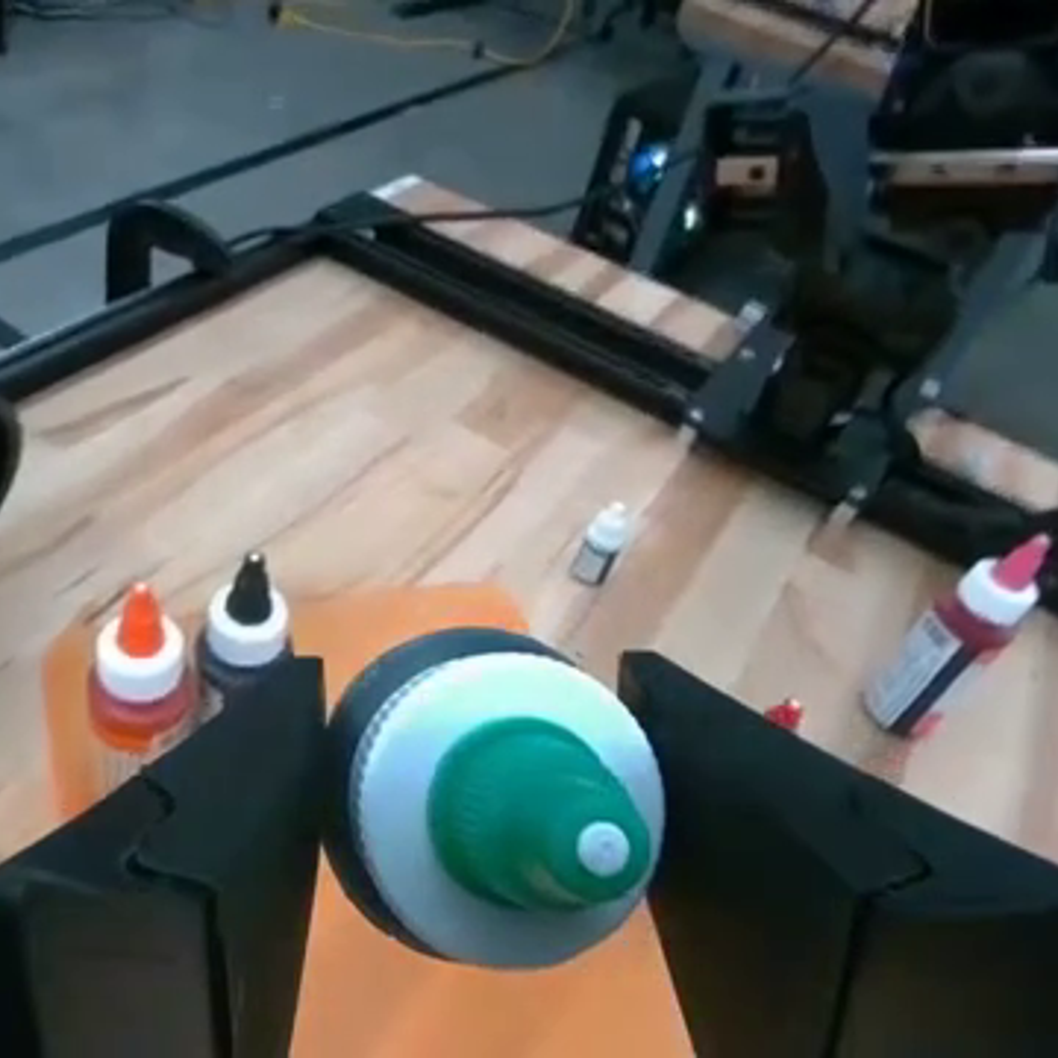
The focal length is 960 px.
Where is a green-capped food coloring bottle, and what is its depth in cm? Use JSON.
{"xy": [498, 809], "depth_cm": 7.7}
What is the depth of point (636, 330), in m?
0.716
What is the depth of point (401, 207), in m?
0.819
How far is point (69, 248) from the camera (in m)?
2.676
